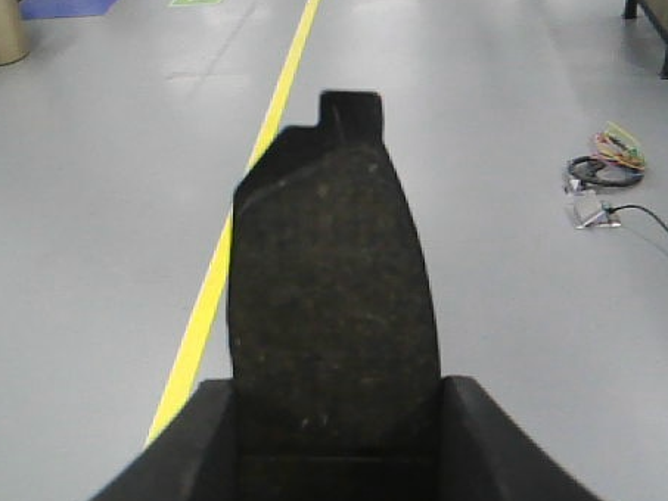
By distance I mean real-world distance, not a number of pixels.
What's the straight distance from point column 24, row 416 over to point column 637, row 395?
around 1.24 meters
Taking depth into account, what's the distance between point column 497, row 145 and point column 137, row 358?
around 1.30 meters
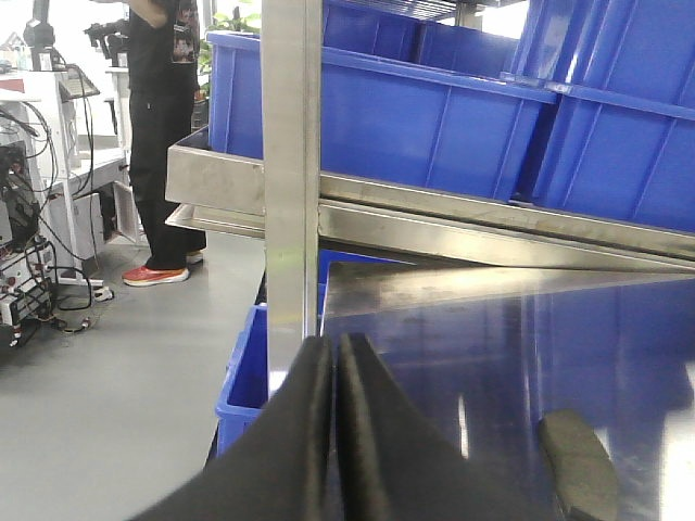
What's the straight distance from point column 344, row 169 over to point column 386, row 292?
around 0.26 meters
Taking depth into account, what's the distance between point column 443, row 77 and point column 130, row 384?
around 1.51 meters
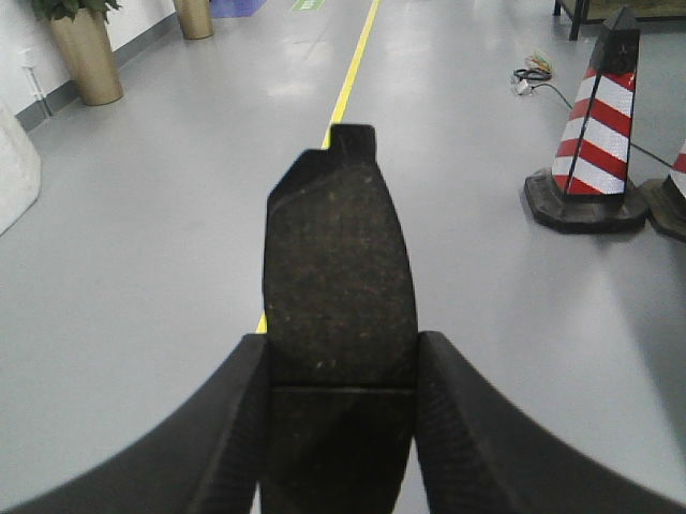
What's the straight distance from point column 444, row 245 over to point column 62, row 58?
around 2.66 meters
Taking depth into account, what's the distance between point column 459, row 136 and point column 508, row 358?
around 1.35 meters
